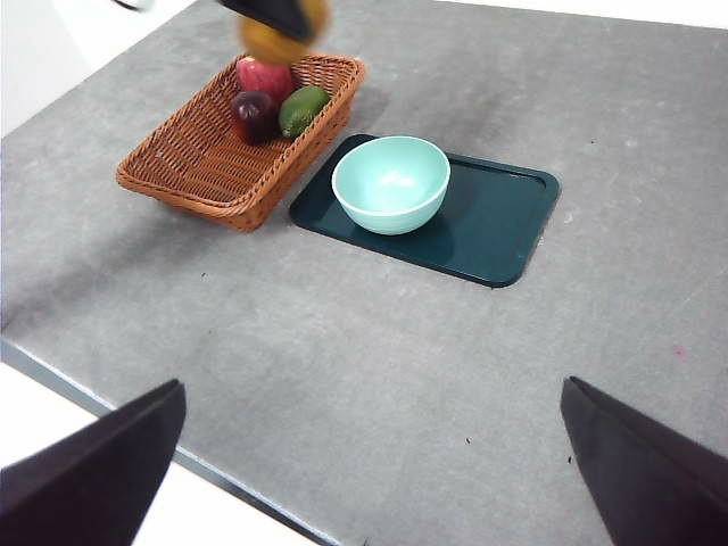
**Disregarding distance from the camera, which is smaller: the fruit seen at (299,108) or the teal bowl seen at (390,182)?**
The fruit.

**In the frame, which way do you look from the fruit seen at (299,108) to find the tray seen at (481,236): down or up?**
Down.

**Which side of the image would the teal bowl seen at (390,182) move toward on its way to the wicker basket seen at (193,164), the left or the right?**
Left.

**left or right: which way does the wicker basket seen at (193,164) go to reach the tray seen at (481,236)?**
Right.

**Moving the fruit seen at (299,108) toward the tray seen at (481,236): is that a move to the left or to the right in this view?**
Right.

